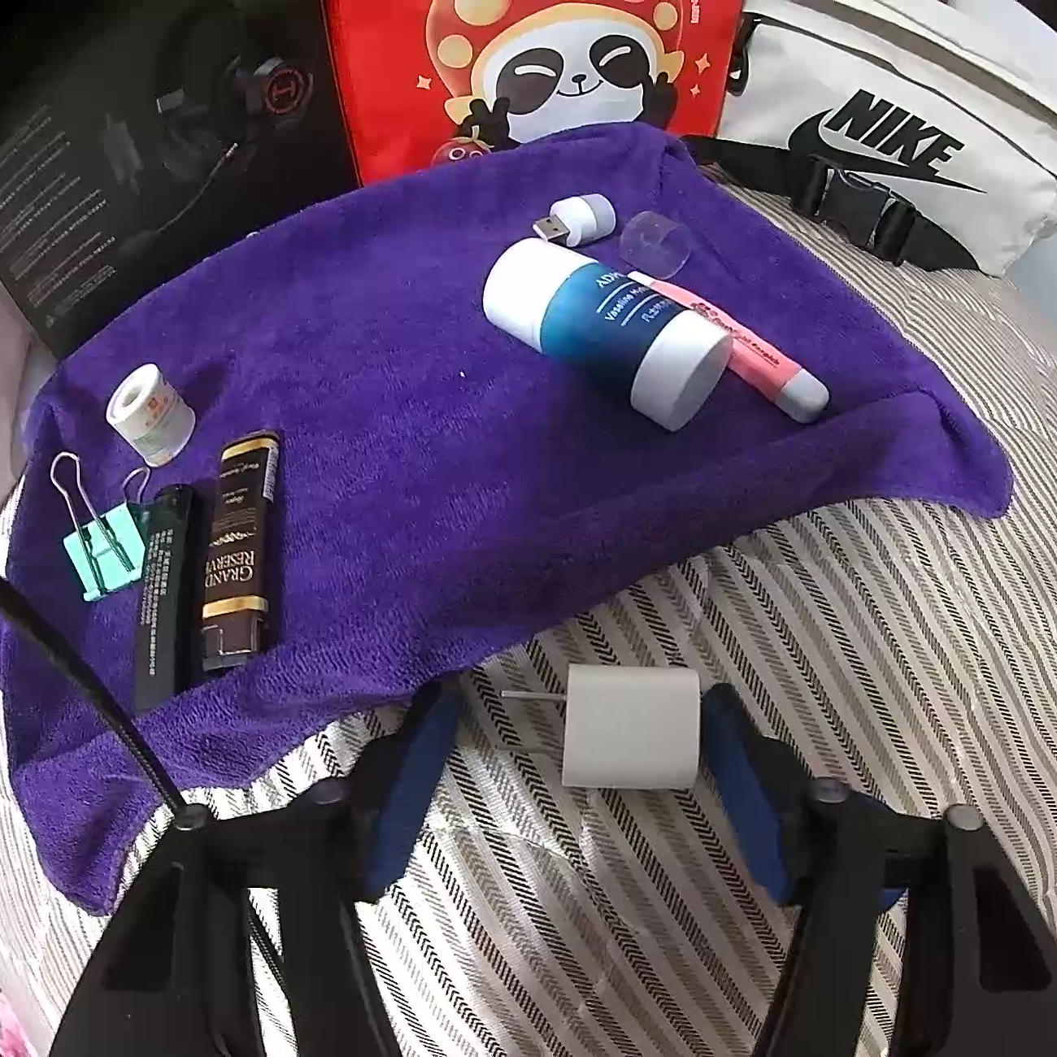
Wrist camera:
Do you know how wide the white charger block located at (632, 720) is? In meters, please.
0.028m.
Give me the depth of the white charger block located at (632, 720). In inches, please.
3.9in.
